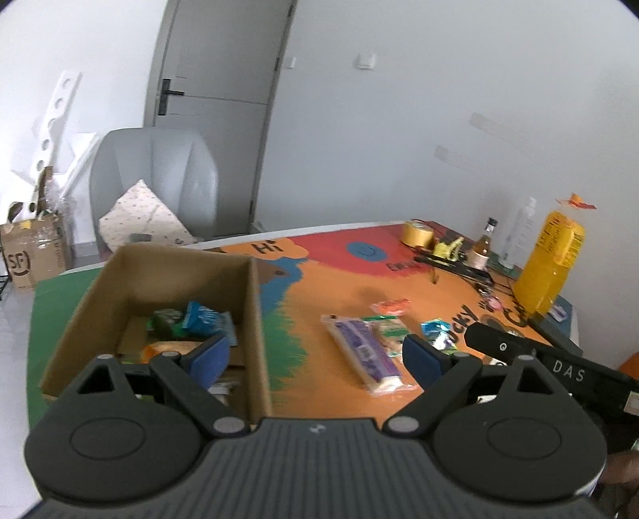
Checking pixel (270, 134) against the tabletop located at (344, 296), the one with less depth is the tabletop located at (344, 296).
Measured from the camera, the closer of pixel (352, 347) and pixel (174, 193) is pixel (352, 347).
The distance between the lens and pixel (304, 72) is 5.1 feet.
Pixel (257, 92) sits 5.8 feet from the camera.
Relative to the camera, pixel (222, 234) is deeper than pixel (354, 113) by 2.8 feet.
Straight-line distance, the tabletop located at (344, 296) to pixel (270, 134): 5.9 feet.
